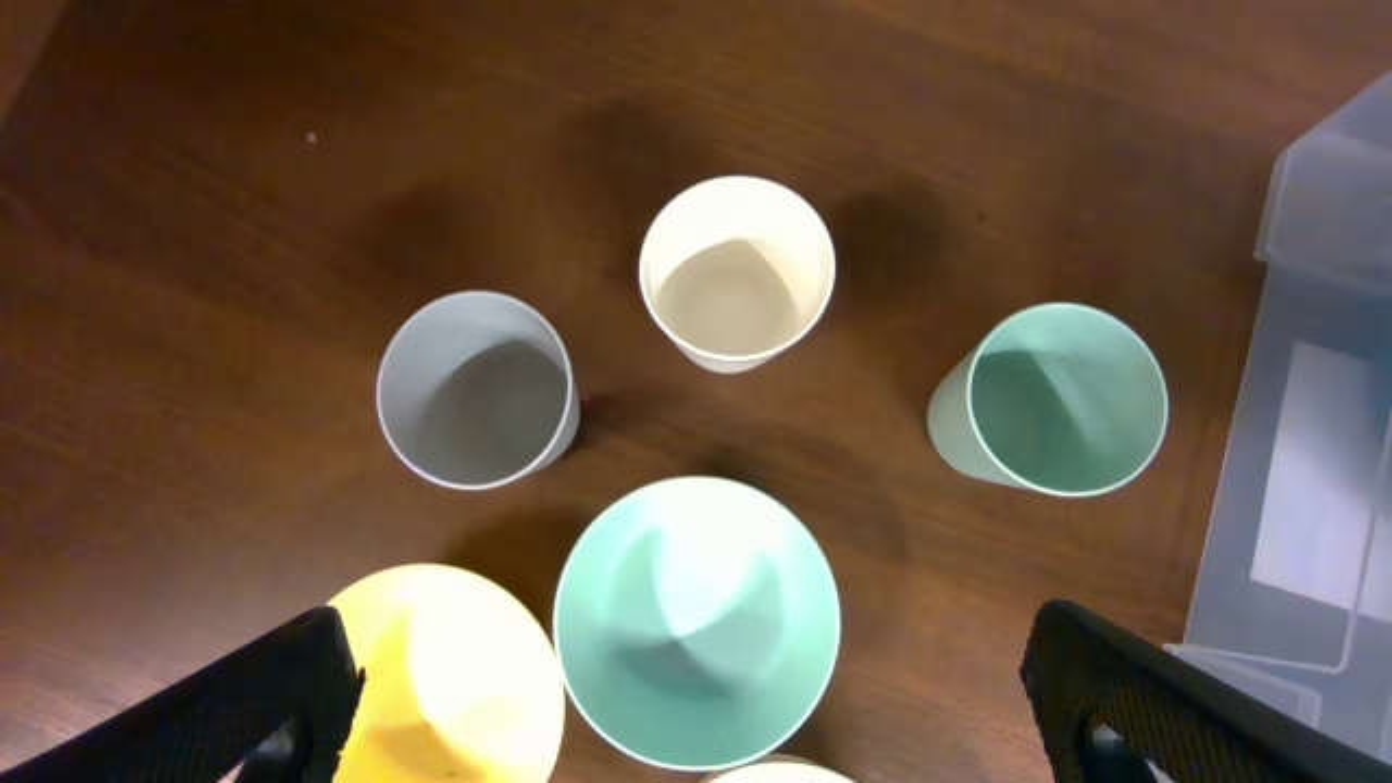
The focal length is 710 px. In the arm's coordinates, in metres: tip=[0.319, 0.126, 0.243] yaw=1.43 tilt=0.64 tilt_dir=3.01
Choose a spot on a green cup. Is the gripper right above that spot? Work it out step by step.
Green cup: pixel (699, 607)
Going straight down, the gripper lands at: (701, 557)
Error right in the picture ~ -0.001 m
Error up in the picture ~ -0.024 m
Picture right, in the arm's axes = (cos(yaw), sin(yaw)) = (cos(1.43), sin(1.43)) = (0.140, 0.990)
Picture up, in the arm's axes = (-sin(yaw), cos(yaw)) = (-0.990, 0.140)
Move = error right * picture right + error up * picture up = -0.001 * (0.140, 0.990) + (-0.024) * (-0.990, 0.140) = (0.024, -0.004) m
Target = tip + move = (0.319, 0.126) + (0.024, -0.004) = (0.343, 0.122) m
Distance to move = sqrt(0.024**2 + (-0.004)**2) = 0.024 m
Lined up (within 0.02 m)? 0.024 >= 0.02, so no
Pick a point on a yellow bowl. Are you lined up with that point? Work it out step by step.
Yellow bowl: pixel (462, 707)
Going straight down, the gripper lands at: (701, 557)
Error right in the picture ~ -0.112 m
Error up in the picture ~ -0.071 m
Picture right, in the arm's axes = (cos(yaw), sin(yaw)) = (cos(1.43), sin(1.43)) = (0.140, 0.990)
Picture up, in the arm's axes = (-sin(yaw), cos(yaw)) = (-0.990, 0.140)
Move = error right * picture right + error up * picture up = -0.112 * (0.140, 0.990) + (-0.071) * (-0.990, 0.140) = (0.055, -0.121) m
Target = tip + move = (0.319, 0.126) + (0.055, -0.121) = (0.374, 0.005) m
Distance to move = sqrt(0.055**2 + (-0.121)**2) = 0.133 m
Lined up (within 0.02 m)? 0.133 >= 0.02, so no
